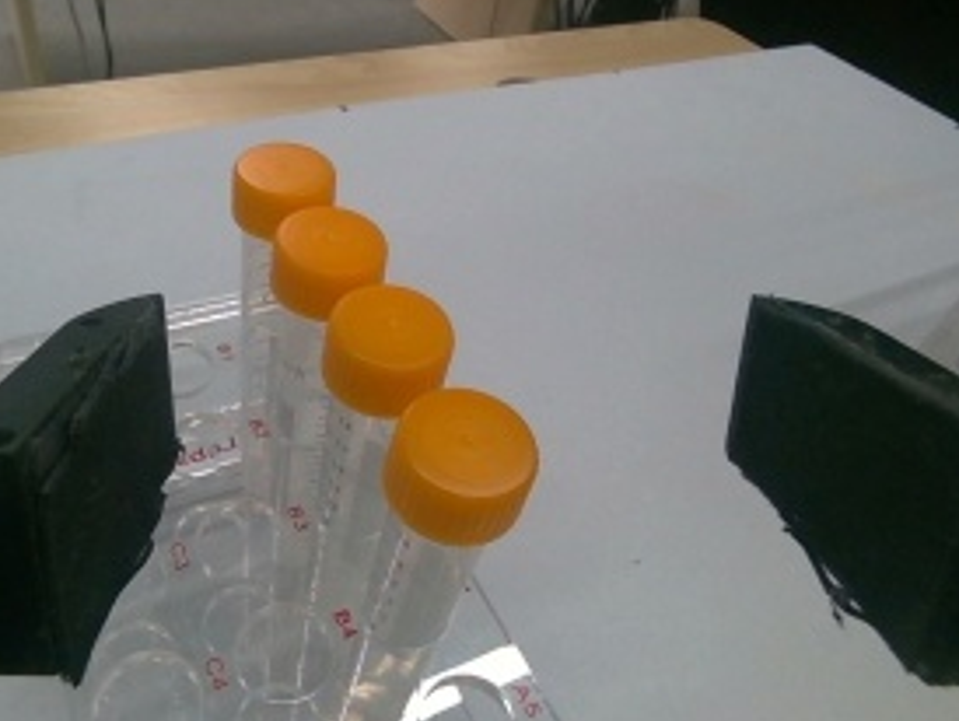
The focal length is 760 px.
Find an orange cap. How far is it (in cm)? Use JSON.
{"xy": [463, 449], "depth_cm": 10.6}
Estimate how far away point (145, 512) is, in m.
0.08
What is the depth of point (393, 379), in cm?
11.7
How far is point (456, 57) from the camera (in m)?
0.53
